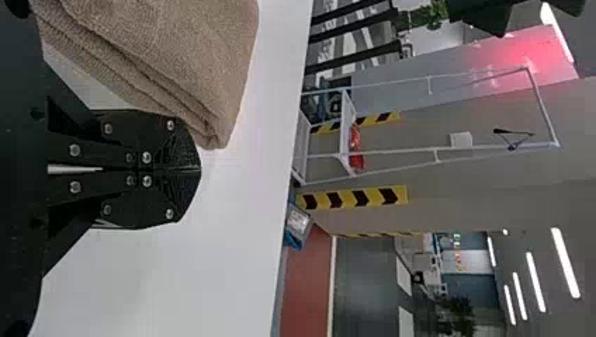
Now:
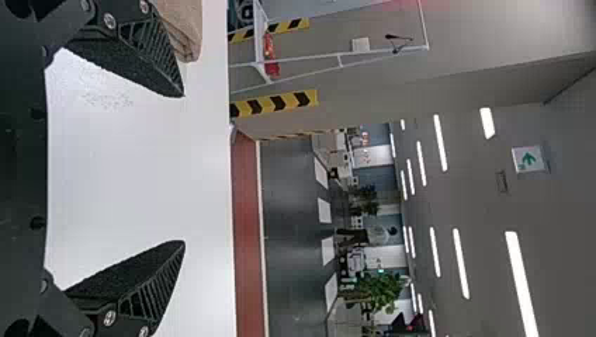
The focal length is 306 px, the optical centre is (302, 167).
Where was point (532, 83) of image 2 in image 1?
out of view
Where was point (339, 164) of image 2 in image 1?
[425, 268]
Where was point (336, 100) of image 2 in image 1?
[430, 200]
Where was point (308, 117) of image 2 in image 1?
[394, 216]
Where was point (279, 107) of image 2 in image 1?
[361, 202]
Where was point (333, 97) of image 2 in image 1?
[427, 197]
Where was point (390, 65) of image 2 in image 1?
[501, 163]
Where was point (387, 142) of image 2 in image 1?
[484, 247]
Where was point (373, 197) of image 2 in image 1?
[467, 313]
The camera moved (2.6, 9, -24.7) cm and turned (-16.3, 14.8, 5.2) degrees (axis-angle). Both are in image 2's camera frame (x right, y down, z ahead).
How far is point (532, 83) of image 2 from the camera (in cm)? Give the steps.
In image 1: out of view, so can't triangulate
Depth ≈ 226.0 cm
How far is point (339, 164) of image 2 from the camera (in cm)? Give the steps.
In image 1: (425, 268)
Lens distortion: small
With the camera's turn undone = (425, 268) rotated by (16.3, -14.8, -5.2) degrees = (340, 167)
Shift in y = 167 − 164 = 3 px, too small to triangulate
Depth ≈ 904.3 cm
